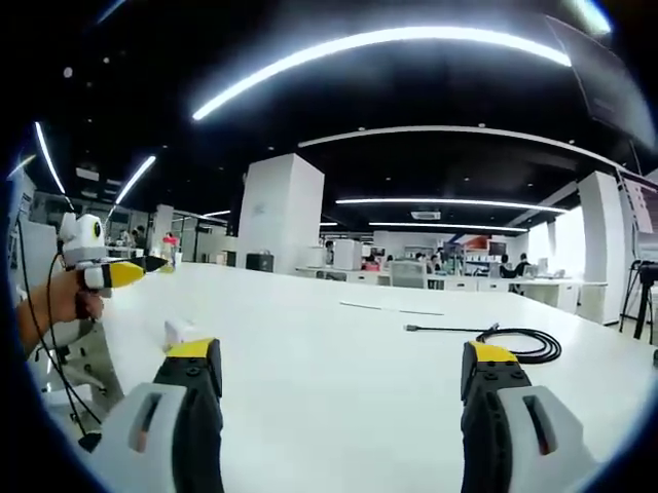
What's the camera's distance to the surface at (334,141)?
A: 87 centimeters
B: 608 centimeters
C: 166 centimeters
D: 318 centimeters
D
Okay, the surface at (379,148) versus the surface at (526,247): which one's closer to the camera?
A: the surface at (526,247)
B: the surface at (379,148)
B
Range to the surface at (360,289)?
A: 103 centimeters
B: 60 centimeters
A
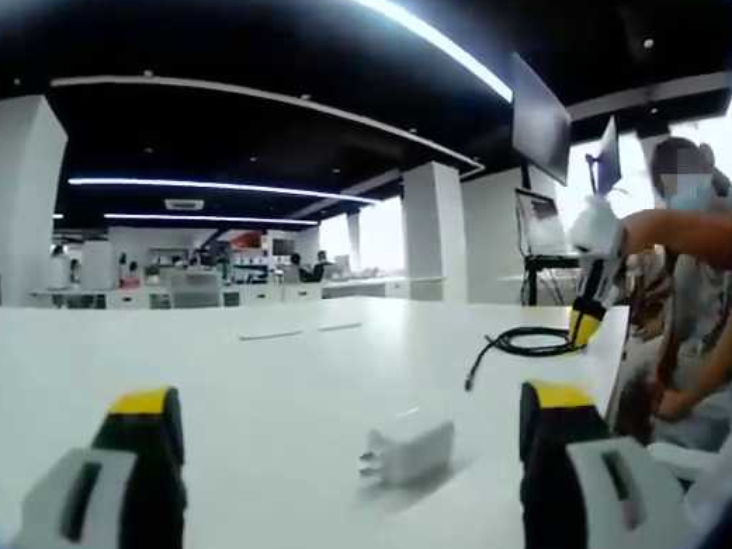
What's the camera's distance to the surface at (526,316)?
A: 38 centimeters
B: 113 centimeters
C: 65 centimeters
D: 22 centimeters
C
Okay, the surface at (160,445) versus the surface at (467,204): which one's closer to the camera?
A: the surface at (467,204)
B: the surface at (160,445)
B
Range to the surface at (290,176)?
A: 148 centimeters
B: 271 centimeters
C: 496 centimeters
C
